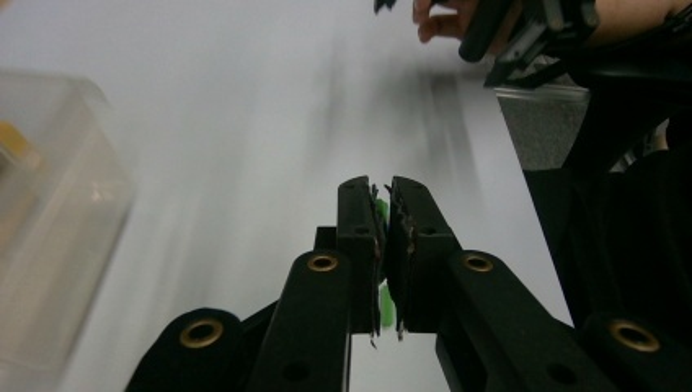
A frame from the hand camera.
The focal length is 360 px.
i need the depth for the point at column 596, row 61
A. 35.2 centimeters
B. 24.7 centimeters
A.
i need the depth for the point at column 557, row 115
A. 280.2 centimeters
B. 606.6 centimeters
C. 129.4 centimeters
C.
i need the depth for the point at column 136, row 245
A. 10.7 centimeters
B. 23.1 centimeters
B.
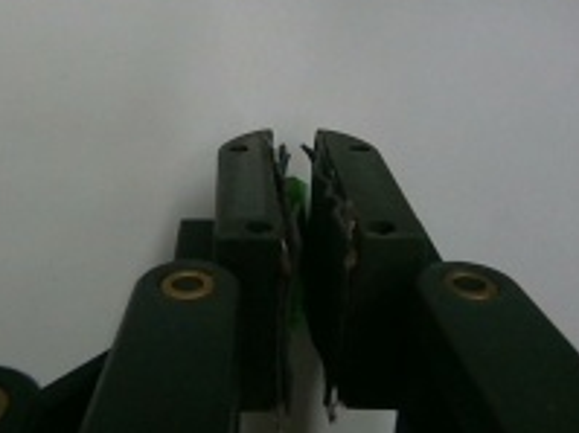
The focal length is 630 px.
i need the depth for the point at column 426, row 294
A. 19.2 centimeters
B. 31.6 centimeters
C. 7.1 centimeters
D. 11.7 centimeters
C.
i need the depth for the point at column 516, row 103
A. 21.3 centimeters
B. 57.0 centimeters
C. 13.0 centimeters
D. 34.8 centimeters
C.
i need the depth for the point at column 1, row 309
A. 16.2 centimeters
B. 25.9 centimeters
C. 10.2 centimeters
C.
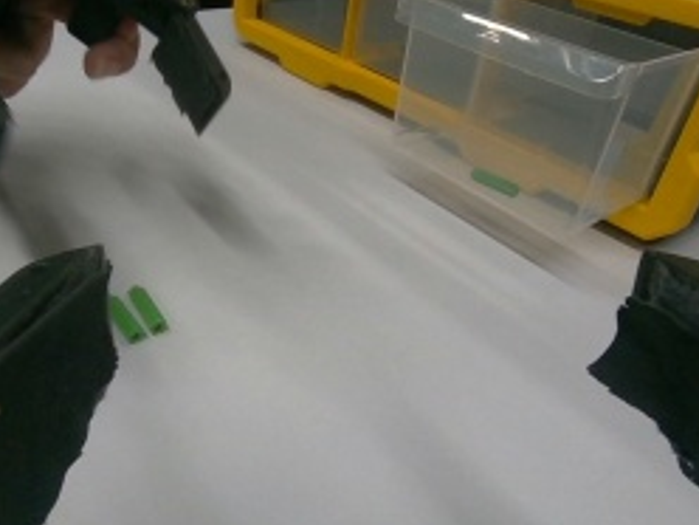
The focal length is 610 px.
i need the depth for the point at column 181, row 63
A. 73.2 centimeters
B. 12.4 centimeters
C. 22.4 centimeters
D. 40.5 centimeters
C.
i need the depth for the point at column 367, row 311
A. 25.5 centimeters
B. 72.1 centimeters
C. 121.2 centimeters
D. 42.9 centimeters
A.
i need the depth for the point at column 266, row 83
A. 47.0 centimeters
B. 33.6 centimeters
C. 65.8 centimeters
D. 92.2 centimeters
A.
